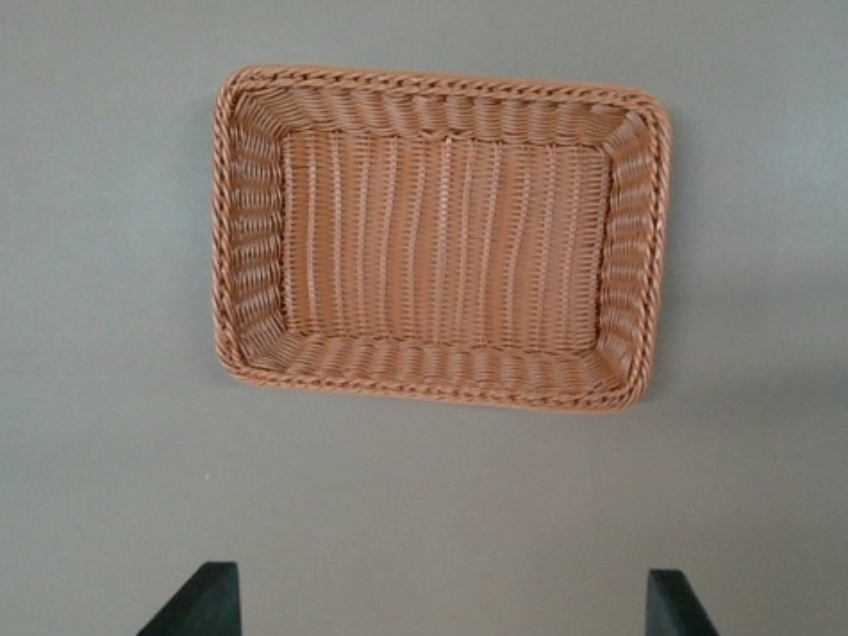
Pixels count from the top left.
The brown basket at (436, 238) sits 17.7 in from the gripper's fingertips.
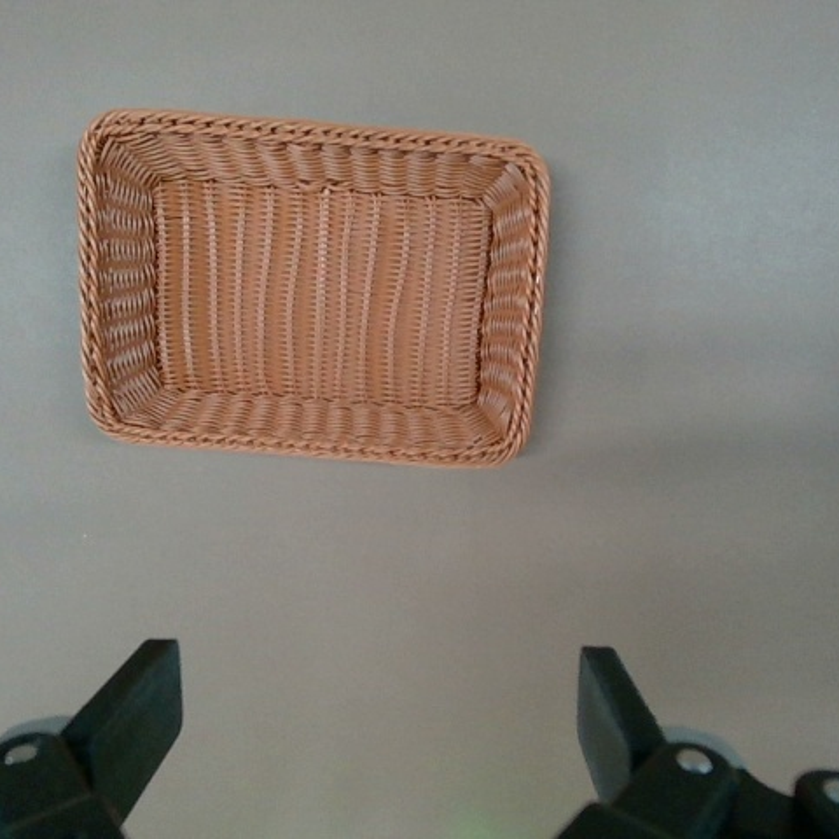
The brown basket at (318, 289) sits 17.4 in from the gripper's fingertips.
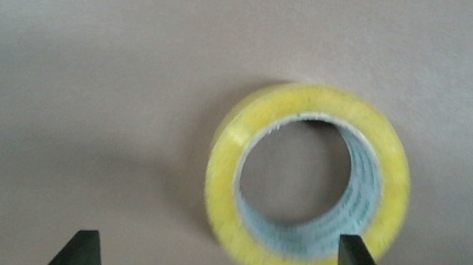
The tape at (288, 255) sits 2.9 in from the gripper's fingertips.
